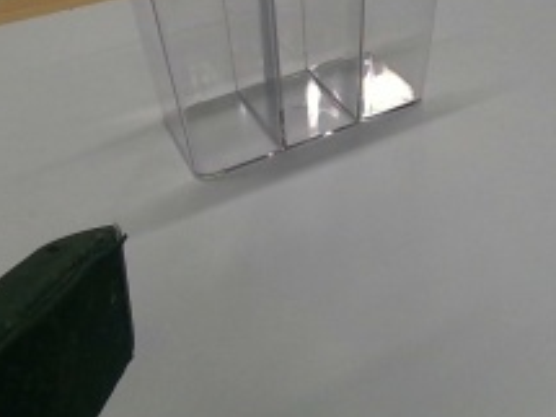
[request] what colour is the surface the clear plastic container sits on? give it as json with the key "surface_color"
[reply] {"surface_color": "white"}
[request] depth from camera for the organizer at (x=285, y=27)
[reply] ~9.0 inches
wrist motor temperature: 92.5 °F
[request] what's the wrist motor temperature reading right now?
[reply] 92.5 °f
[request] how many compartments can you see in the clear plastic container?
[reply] there are three compartments.
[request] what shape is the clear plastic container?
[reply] it's a rectangular box shape with a rounded corner at its base.
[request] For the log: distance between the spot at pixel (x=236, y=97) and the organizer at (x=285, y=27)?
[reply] ~1.4 inches
